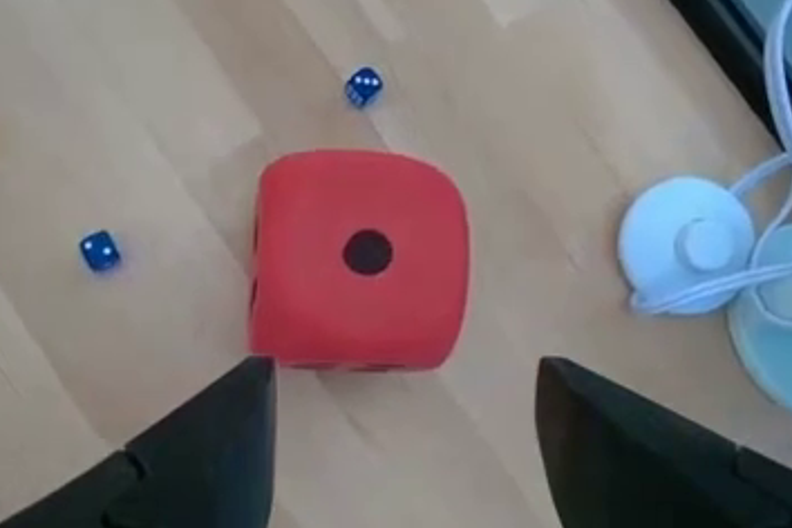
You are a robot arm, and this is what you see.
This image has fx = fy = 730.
the red die seen at column 356, row 287 forward offset from fingertips along the tool axis:
14.8 cm.
the red die seen at column 356, row 287 offset left or right of the jaws:
0.7 cm left.
